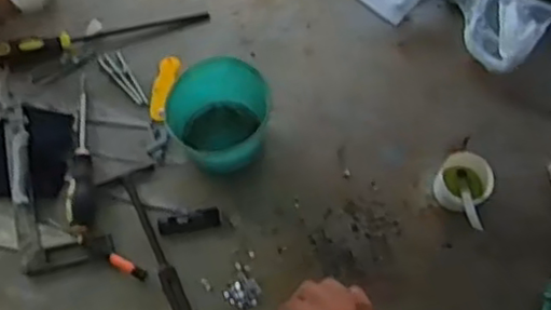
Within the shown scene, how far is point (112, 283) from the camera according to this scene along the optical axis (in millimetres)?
871

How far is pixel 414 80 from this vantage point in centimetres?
99.9

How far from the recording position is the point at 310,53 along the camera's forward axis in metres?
1.026

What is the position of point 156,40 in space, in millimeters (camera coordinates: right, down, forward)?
(-170, -164, 1014)

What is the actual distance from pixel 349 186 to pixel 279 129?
0.122 m

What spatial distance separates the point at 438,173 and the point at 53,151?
50.5 cm

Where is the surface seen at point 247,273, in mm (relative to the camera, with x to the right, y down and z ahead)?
(-35, 150, 890)

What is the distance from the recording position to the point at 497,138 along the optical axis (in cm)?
97.0

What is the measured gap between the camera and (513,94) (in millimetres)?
1002

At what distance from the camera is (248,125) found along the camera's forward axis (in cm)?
97.3

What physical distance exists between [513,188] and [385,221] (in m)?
0.177

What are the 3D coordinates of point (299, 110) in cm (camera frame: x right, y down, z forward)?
(3.3, -6.1, 96.6)

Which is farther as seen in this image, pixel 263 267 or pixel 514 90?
pixel 514 90

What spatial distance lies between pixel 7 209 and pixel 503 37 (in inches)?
28.07

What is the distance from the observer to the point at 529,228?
2.987ft

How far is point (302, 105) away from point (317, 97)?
0.024 meters

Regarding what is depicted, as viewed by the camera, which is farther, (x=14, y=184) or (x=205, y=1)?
(x=205, y=1)

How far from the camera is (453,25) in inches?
40.70

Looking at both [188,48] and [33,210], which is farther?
[188,48]

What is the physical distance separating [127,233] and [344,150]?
12.08 inches

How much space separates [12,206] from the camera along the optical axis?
90.7 centimetres
